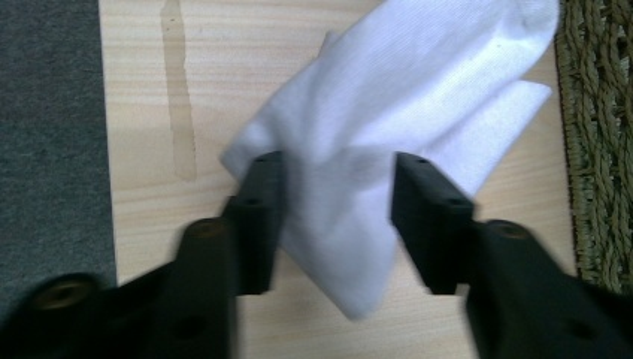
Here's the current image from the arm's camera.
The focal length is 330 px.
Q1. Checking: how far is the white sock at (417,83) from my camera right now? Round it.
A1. 12 centimeters

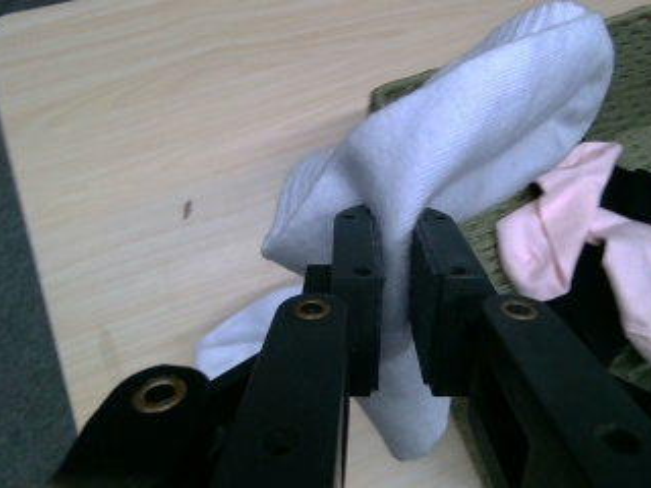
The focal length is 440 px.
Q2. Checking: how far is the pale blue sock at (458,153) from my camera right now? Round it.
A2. 11 centimeters

